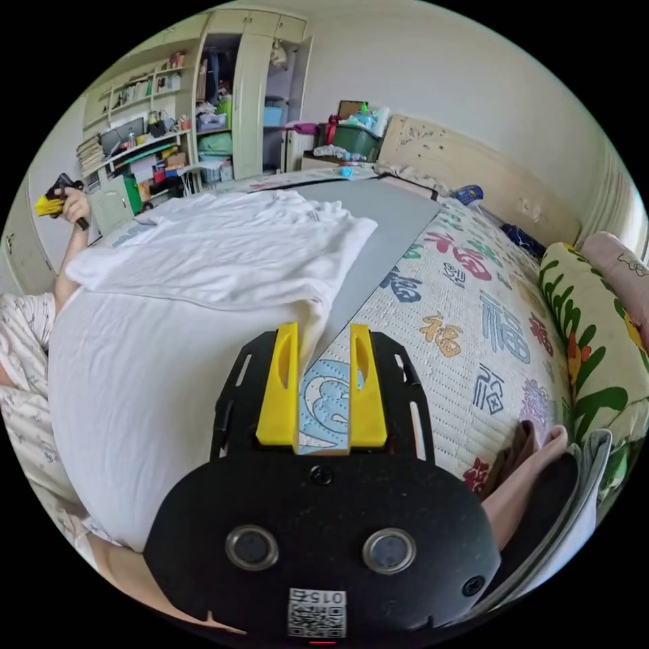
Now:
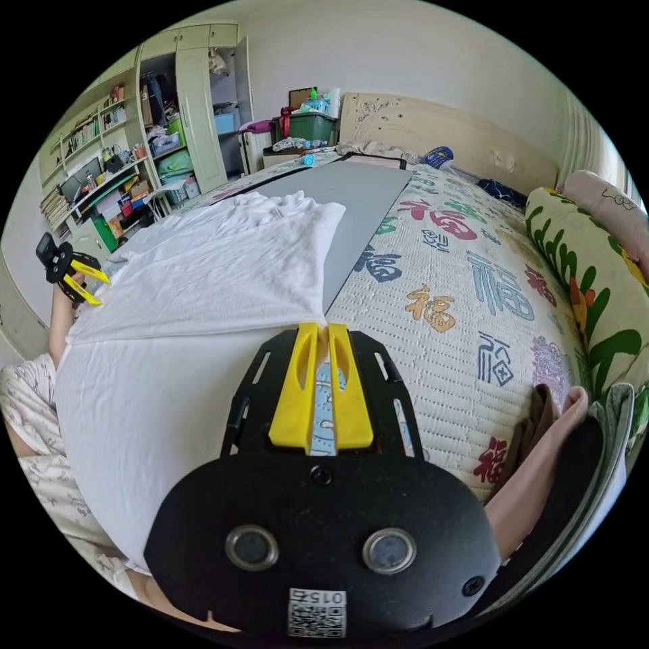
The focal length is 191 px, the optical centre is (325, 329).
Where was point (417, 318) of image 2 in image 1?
[429, 340]
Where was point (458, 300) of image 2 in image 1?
[466, 332]
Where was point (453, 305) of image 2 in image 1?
[461, 335]
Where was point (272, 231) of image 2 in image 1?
[305, 231]
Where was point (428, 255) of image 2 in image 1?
[446, 287]
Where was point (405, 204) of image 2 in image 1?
[432, 235]
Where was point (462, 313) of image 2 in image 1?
[468, 344]
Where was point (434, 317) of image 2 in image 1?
[443, 342]
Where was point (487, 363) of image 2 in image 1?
[482, 392]
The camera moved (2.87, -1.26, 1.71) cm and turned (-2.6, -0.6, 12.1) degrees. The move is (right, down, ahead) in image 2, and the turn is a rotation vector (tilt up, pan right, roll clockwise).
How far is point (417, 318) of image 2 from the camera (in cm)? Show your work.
In image 1: (429, 340)
Lens distortion: too large to triangulate
Depth ≈ 22.4 cm
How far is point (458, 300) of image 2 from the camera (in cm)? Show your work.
In image 1: (466, 332)
Lens distortion: too large to triangulate
Depth ≈ 24.0 cm
